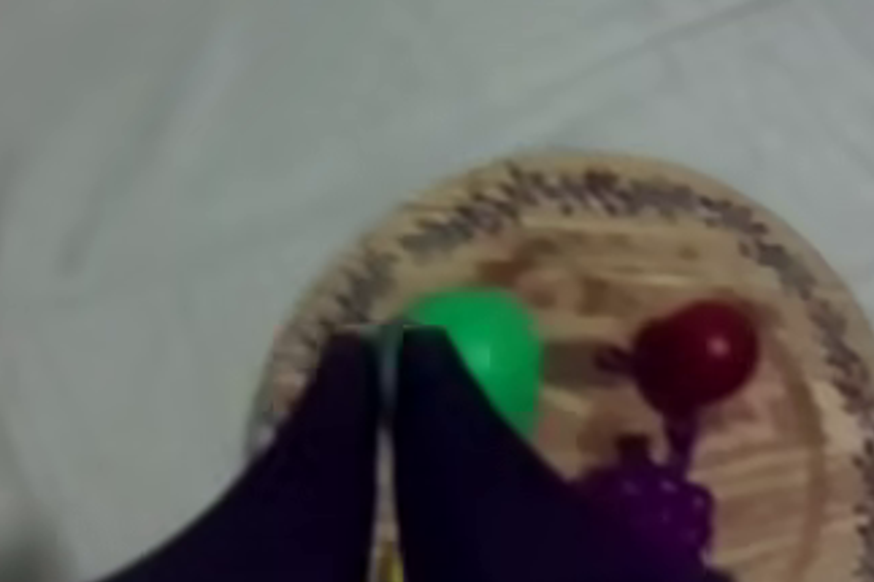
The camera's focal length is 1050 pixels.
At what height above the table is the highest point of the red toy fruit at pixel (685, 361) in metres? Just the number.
0.049
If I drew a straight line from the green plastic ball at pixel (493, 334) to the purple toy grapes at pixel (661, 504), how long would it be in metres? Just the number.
0.103
